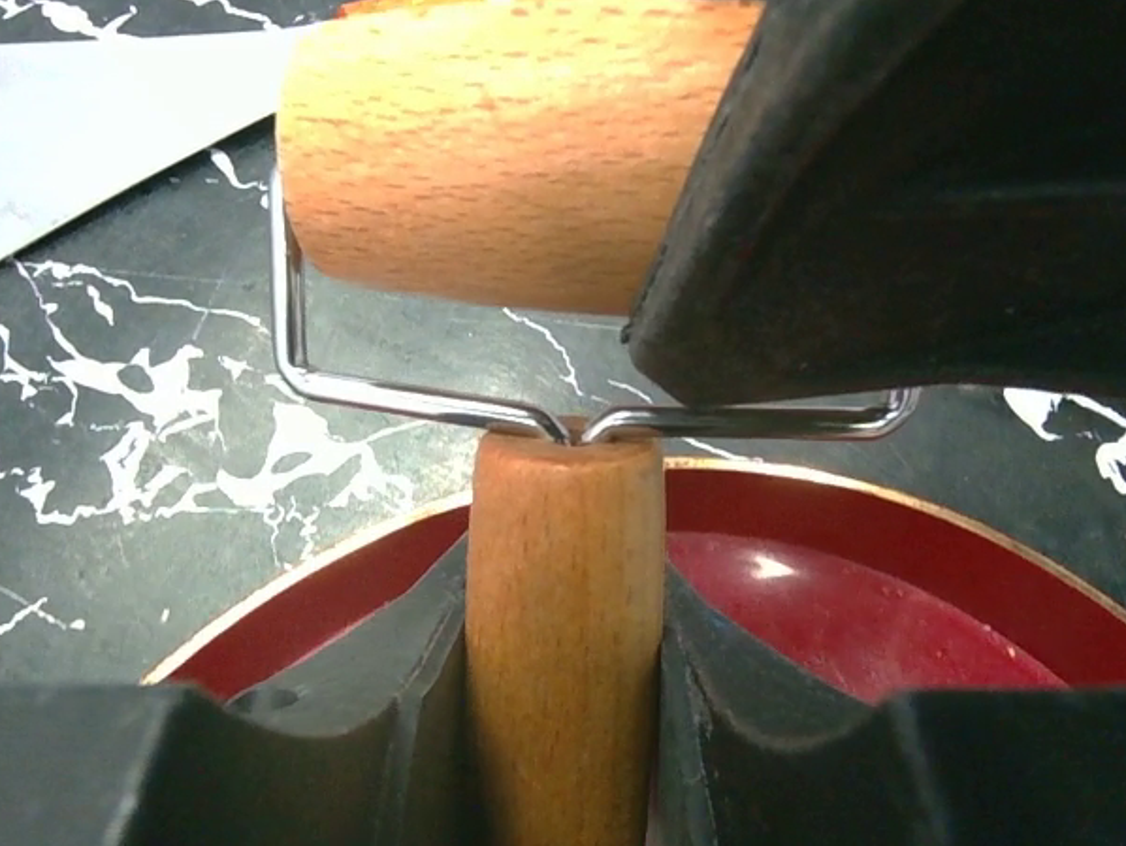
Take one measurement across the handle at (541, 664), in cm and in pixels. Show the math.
Physical size ≈ 2.0 cm
Opposite edges: (469, 662), (656, 669)
Apparent size = √((656 - 469)² + (669 - 662)²) = 187 px
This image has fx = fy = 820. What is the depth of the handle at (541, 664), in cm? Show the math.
Depth = focal length · physical size / apparent size = 820 · 2.0 / 187 = 8.8 cm
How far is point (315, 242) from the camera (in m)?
0.078
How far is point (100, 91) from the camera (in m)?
0.215
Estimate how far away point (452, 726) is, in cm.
8.8
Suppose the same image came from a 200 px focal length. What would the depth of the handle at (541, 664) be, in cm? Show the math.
Depth = focal length · physical size / apparent size = 200 · 2.0 / 187 = 2.1 cm
